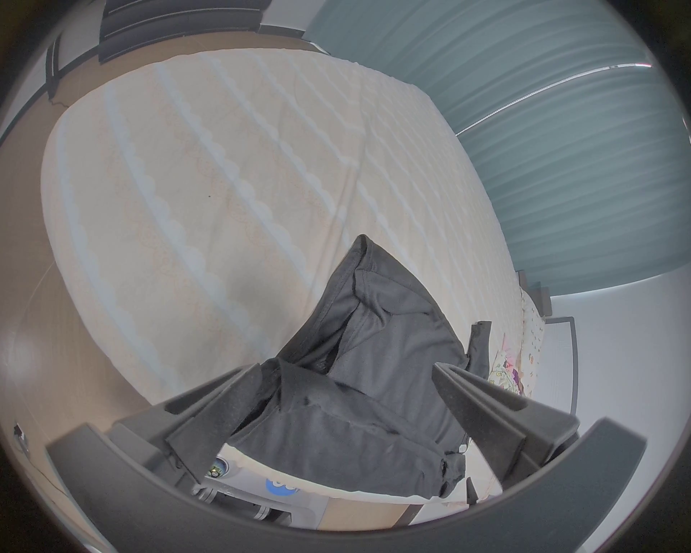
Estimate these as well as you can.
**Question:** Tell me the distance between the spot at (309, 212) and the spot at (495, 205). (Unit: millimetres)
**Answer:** 1654

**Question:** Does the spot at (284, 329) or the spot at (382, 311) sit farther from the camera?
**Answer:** spot at (382, 311)

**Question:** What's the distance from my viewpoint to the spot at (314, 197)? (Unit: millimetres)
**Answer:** 205

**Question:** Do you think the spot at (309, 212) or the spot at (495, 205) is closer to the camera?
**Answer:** spot at (309, 212)

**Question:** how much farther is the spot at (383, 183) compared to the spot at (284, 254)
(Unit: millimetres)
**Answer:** 111

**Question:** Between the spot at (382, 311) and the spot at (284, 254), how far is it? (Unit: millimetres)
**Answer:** 131

